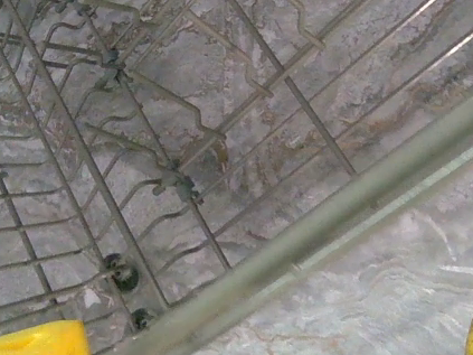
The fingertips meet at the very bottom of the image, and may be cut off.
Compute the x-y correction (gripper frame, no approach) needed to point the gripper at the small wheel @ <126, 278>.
left 129 mm, then down 176 mm
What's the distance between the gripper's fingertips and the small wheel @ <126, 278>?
324 mm
